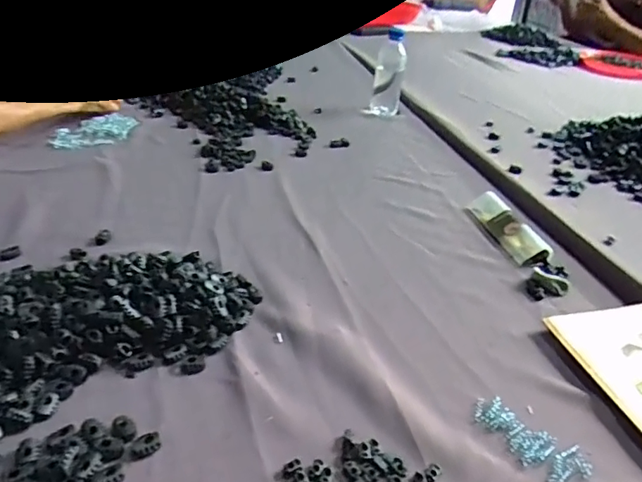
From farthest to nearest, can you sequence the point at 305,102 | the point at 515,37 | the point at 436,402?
the point at 515,37
the point at 305,102
the point at 436,402

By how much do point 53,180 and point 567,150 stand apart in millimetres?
905

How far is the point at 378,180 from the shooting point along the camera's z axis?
855 millimetres

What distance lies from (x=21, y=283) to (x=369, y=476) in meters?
0.398

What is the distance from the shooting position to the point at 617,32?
2.094 meters

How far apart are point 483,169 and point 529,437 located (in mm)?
555

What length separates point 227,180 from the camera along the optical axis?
0.824 m

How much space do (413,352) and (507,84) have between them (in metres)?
1.236

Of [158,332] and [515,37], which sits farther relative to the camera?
[515,37]

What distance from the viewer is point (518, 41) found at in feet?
6.153

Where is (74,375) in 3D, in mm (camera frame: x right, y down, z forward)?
(-220, 120, 459)

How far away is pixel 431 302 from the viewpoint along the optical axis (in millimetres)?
580

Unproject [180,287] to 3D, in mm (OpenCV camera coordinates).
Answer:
(-146, 49, 533)

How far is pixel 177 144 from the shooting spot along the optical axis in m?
0.931

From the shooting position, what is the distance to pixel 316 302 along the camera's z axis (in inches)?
22.74

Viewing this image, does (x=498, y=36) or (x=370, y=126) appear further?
(x=498, y=36)

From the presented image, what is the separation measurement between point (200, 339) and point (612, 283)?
1.629ft

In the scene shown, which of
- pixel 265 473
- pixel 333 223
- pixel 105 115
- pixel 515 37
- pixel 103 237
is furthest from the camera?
pixel 515 37

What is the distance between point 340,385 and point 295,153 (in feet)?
1.792

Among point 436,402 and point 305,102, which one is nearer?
point 436,402

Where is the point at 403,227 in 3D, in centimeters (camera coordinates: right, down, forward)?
(11.8, -2.0, 73.6)

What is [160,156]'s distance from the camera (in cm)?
88.5

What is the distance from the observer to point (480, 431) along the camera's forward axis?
17.47 inches
